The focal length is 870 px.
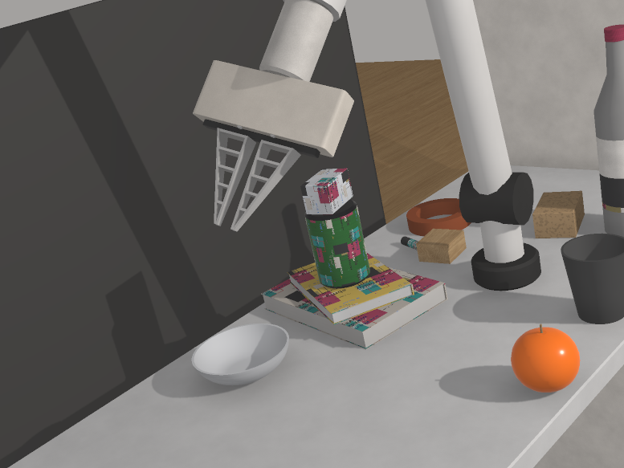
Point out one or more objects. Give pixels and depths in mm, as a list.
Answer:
- bottle [616, 134]: 1219 mm
- cup [598, 277]: 1033 mm
- box [558, 214]: 1307 mm

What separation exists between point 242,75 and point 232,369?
0.497m

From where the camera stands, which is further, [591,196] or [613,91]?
[591,196]

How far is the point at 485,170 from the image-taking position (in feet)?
3.756

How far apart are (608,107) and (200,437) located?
28.03 inches

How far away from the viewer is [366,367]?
1.088m

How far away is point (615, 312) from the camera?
3.473 feet

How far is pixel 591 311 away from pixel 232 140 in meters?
0.797

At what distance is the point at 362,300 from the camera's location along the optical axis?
1.164 metres

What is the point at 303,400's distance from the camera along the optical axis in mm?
1047

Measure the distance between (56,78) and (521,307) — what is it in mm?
783

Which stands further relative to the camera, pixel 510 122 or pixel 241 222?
pixel 510 122

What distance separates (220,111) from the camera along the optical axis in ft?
2.510

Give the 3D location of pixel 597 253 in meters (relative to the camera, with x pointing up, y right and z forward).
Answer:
(-0.024, 0.360, 1.097)

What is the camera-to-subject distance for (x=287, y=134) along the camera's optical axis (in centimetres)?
73.5

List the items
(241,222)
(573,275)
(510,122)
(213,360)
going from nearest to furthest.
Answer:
(241,222)
(573,275)
(213,360)
(510,122)

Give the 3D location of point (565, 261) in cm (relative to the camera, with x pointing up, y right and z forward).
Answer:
(-3.3, 30.8, 105.7)

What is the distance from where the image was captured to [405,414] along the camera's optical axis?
38.38 inches
